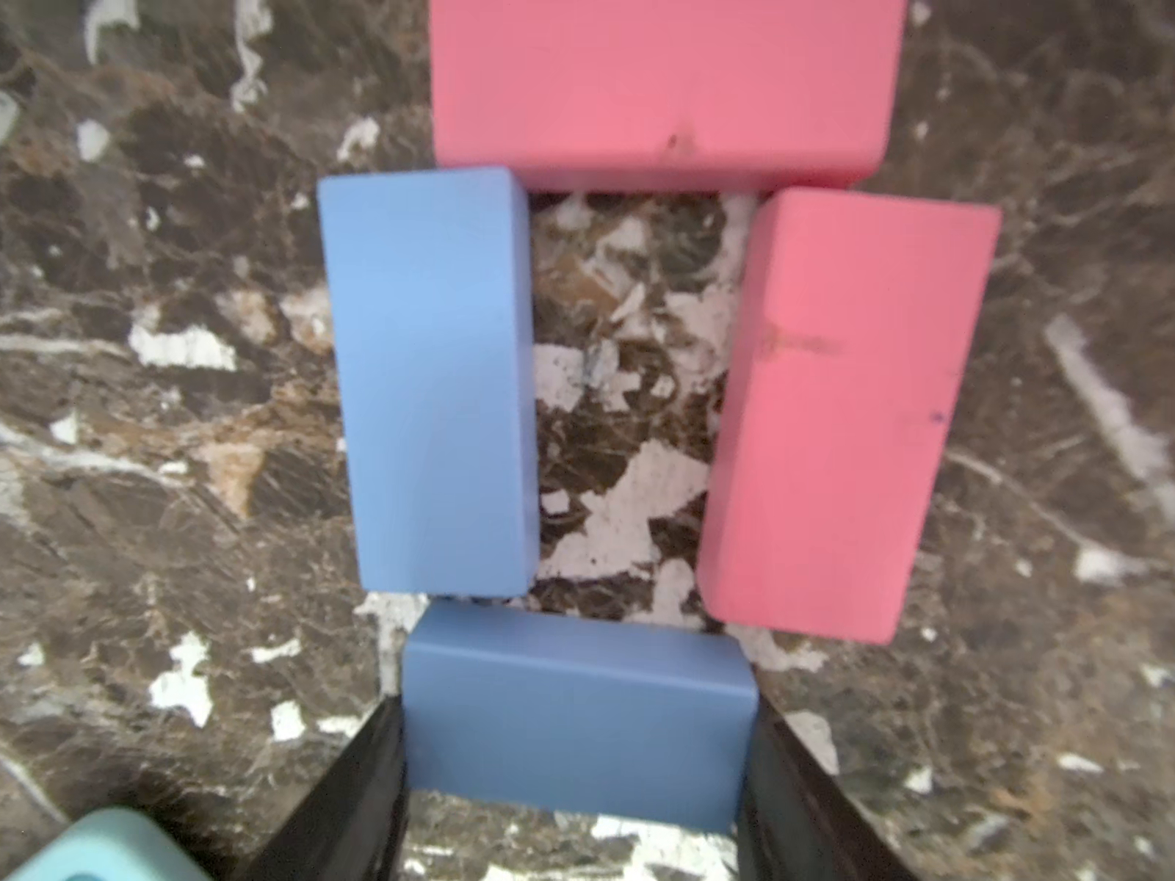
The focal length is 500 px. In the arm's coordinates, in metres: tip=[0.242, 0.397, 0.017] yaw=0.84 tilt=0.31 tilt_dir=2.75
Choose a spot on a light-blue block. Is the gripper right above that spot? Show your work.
Light-blue block: at (579, 724)
Going straight down, the gripper lands at: (571, 723)
Offset right in the image ≈ 0.002 m
Offset up in the image ≈ 0.006 m
Image right, in the arm's axes = (cos(yaw), sin(yaw)) = (cos(0.84), sin(0.84)) = (0.667, 0.745)
Image up, in the arm's axes = (-sin(yaw), cos(yaw)) = (-0.745, 0.667)
Move = offset right * image right + offset up * image up = 0.002 * (0.667, 0.745) + 0.006 * (-0.745, 0.667) = (-0.003, 0.005) m
Goal = tip + move = (0.242, 0.397) + (-0.003, 0.005) = (0.239, 0.402) m
Distance to move = sqrt((-0.003)^2 + 0.005^2) = 0.006 m
Lined up (within 0.02 m)? 0.006 < 0.02, so yes
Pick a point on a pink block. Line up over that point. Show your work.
Pink block: at (844, 412)
Going straight down, the gripper lands at: (571, 723)
Offset right in the image ≈ 0.041 m
Offset up in the image ≈ 0.058 m
Image right, in the arm's axes = (cos(yaw), sin(yaw)) = (cos(0.84), sin(0.84)) = (0.667, 0.745)
Image up, in the arm's axes = (-sin(yaw), cos(yaw)) = (-0.745, 0.667)
Move = offset right * image right + offset up * image up = 0.041 * (0.667, 0.745) + 0.058 * (-0.745, 0.667) = (-0.016, 0.069) m
Goal = tip + move = (0.242, 0.397) + (-0.016, 0.069) = (0.226, 0.466) m
Distance to move = sqrt((-0.016)^2 + 0.069^2) = 0.071 m
Lined up before the move (within 0.02 m)? 0.071 >= 0.02, so no
